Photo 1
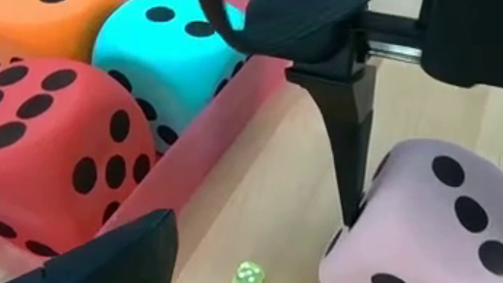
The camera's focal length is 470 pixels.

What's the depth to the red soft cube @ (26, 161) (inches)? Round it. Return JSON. {"estimate_in": 8}
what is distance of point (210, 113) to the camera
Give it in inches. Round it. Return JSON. {"estimate_in": 11}
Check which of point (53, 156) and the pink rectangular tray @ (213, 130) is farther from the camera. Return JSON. {"estimate": "pink rectangular tray @ (213, 130)"}
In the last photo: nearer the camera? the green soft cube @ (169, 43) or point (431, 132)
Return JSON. {"estimate": "green soft cube @ (169, 43)"}
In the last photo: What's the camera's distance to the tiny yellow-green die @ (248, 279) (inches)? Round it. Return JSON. {"estimate_in": 10}
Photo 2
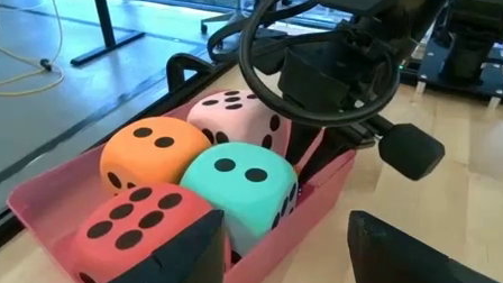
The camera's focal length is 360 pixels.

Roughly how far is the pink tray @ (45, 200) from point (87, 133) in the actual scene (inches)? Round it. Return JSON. {"estimate_in": 66}
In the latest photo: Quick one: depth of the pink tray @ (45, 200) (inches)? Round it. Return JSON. {"estimate_in": 13}
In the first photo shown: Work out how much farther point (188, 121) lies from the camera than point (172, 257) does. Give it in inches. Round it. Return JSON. {"estimate_in": 6}
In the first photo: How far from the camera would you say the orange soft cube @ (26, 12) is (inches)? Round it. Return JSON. {"estimate_in": 11}
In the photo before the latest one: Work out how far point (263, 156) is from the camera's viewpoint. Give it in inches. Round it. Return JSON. {"estimate_in": 13}
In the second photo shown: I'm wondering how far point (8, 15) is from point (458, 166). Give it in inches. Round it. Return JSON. {"estimate_in": 156}
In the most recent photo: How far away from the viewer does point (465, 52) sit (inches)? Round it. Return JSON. {"estimate_in": 22}
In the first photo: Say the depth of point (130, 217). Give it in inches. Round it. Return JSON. {"estimate_in": 9}
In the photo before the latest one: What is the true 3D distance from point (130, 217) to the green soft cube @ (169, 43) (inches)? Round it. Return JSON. {"estimate_in": 4}
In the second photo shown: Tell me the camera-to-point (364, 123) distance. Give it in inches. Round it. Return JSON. {"estimate_in": 12}
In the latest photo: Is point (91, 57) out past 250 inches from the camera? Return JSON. {"estimate": false}
